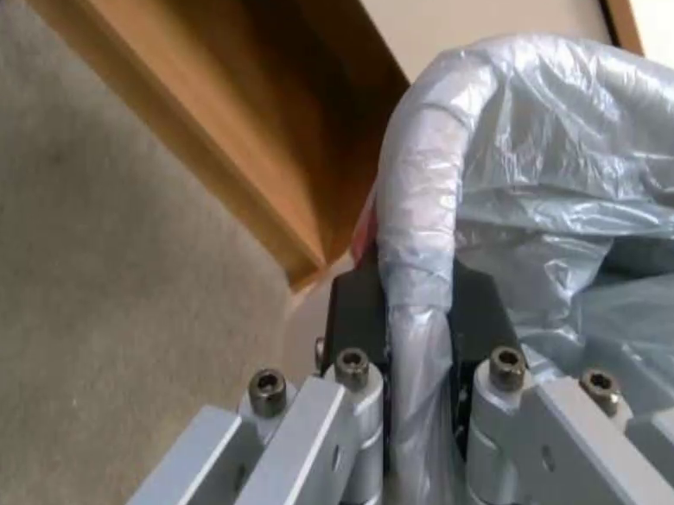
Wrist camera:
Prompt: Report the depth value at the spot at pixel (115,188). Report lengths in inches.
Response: About 17.5 inches

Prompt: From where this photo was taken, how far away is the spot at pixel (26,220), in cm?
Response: About 37.8 centimetres

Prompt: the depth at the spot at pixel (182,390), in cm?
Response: About 43.8 centimetres

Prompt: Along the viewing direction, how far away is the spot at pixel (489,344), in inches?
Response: About 3.8 inches

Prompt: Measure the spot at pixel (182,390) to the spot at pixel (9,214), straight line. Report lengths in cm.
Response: About 18.7 centimetres

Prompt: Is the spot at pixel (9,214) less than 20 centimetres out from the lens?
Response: Nope

